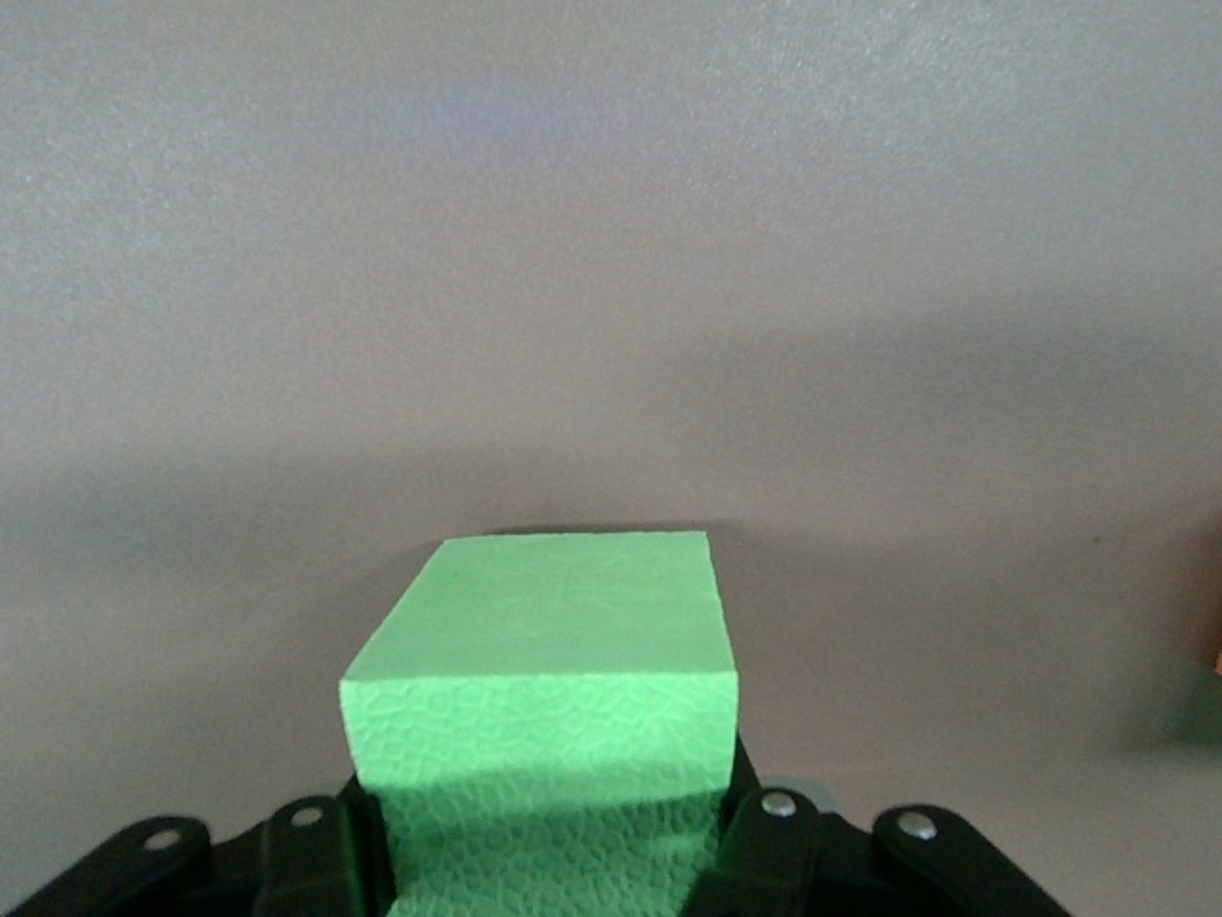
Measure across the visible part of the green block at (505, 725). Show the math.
True size ≈ 5.9 cm
Endpoints: (346, 725), (736, 725)
Size in pixels = 736 - 346 = 390 px
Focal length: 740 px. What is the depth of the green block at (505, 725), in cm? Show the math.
Distance = focal length × true size / size in pixels = 740 × 5.9 / 390 = 11.2 cm
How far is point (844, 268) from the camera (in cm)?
16.7
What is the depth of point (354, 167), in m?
0.156
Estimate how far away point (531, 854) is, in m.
0.117
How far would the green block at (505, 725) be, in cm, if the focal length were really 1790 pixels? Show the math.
Distance = focal length × true size / size in pixels = 1790 × 5.9 / 390 = 27.1 cm
